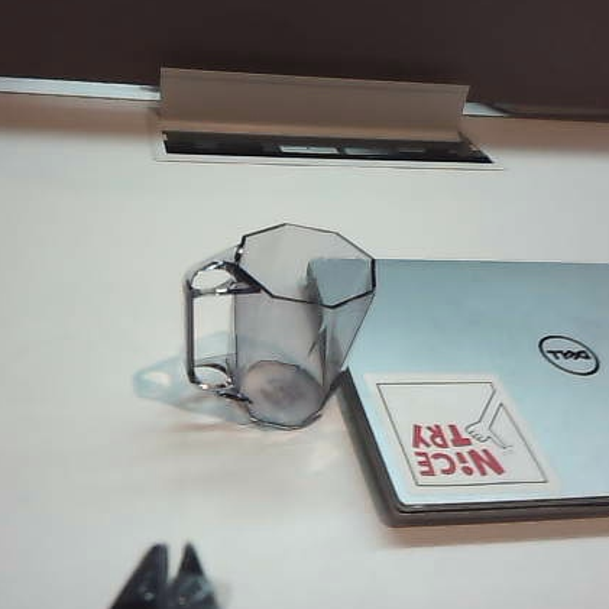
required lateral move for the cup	right
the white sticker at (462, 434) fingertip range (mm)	323
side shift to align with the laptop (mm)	right 184
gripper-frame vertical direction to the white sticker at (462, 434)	down
